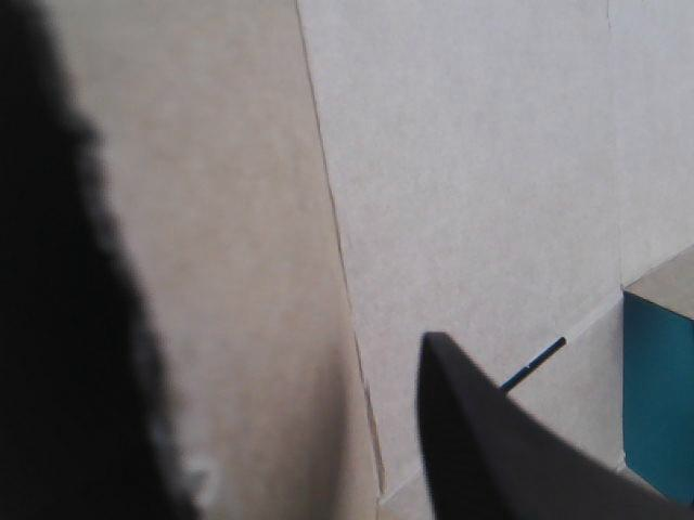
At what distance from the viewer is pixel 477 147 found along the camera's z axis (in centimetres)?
19.1

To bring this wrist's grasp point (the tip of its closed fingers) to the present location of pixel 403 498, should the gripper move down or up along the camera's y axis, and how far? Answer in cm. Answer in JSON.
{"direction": "down", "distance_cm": 6.0}

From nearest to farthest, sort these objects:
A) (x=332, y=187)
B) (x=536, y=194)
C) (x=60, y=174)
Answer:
(x=60, y=174) < (x=332, y=187) < (x=536, y=194)

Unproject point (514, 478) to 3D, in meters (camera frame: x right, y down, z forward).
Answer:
(0.021, 0.030, 0.066)

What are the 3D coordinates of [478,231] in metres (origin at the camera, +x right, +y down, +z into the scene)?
(0.050, -0.001, 0.197)

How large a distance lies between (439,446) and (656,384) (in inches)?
9.26

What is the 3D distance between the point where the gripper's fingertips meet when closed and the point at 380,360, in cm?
5.3

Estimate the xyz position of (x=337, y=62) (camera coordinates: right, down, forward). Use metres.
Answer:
(-0.001, -0.047, 0.147)

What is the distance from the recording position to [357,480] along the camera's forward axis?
6.70 inches

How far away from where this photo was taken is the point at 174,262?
11.0cm

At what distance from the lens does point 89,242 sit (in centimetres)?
10.3

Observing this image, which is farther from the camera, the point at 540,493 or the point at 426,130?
the point at 426,130

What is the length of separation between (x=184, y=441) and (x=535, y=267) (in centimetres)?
18.2

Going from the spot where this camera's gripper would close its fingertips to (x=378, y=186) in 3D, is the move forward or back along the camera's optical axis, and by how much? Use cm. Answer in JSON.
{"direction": "forward", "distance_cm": 4.2}

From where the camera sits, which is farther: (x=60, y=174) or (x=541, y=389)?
(x=541, y=389)

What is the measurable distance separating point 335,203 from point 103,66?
68mm

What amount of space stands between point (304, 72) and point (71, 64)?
0.056m

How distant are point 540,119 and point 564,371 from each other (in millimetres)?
119

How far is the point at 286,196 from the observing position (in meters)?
0.135

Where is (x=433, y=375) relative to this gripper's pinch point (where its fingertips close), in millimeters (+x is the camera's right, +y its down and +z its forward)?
(15, -5, -19)

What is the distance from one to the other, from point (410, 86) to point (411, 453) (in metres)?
0.124

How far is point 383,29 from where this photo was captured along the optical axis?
0.156 metres

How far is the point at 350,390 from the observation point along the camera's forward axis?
0.164m

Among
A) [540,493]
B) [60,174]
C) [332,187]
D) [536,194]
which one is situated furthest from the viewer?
[536,194]

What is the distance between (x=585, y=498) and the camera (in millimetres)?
61

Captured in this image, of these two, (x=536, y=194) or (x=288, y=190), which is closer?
(x=288, y=190)

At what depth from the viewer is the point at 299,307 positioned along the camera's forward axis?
0.459 feet
